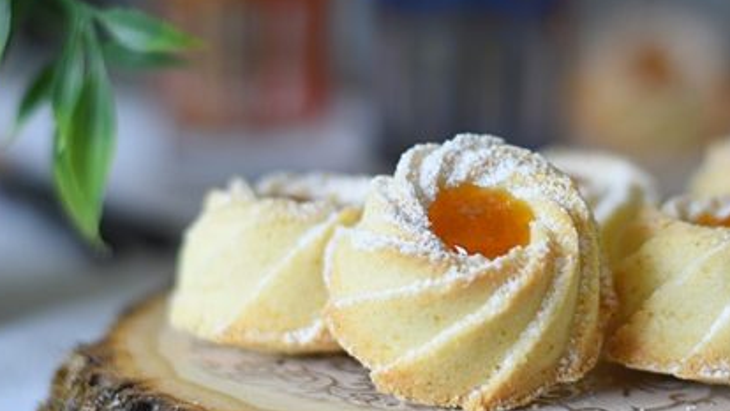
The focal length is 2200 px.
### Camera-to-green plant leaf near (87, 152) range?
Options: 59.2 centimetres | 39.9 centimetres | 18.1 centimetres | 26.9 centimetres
39.9 centimetres

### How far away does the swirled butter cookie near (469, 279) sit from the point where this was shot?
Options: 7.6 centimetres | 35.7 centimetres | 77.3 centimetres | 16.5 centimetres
35.7 centimetres

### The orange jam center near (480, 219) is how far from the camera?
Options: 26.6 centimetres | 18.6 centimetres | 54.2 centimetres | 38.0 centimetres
38.0 centimetres

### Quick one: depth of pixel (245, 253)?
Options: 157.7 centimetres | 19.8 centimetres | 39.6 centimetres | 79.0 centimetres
39.6 centimetres

